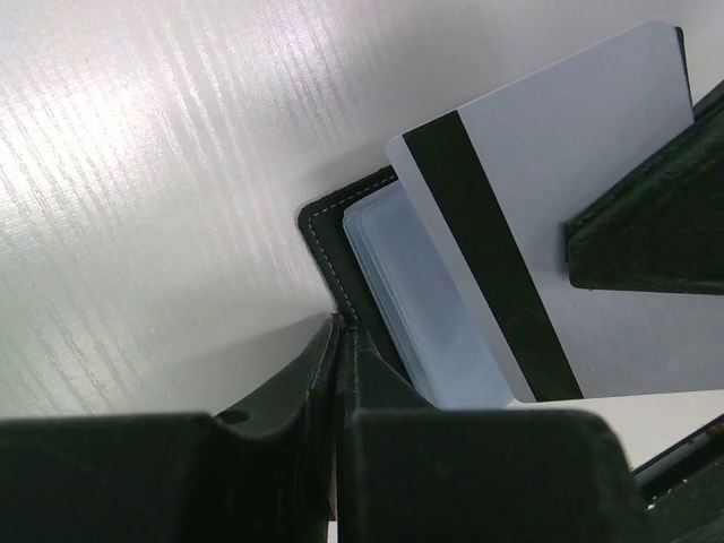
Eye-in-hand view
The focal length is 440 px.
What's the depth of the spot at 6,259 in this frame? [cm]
11.7 cm.
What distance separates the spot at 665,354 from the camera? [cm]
9.9 cm.
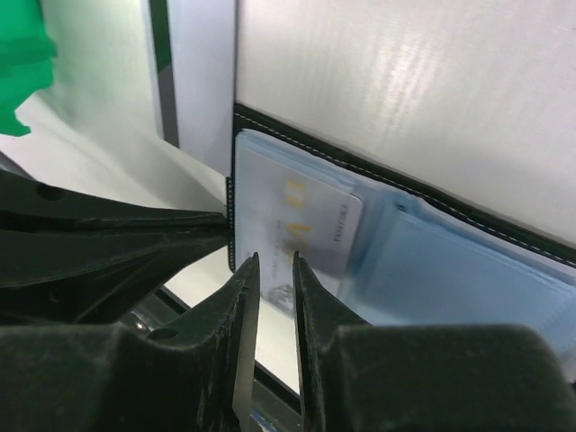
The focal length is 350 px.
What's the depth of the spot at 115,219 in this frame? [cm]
14.8 cm.
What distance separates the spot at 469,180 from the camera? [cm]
10.6 cm.
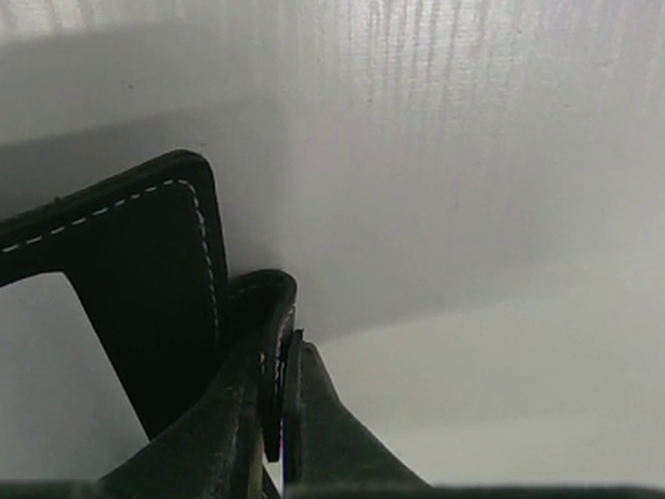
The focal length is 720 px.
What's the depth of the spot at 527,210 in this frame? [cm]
14.1 cm.
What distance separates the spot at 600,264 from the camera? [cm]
15.2 cm.
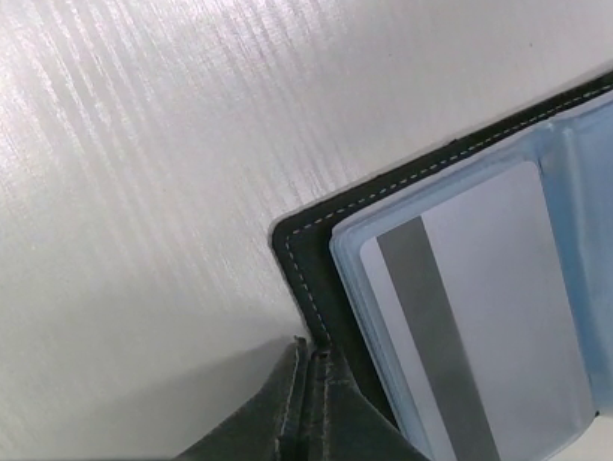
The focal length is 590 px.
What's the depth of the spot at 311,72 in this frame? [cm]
13.8 cm.
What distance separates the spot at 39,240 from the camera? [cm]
12.6 cm.
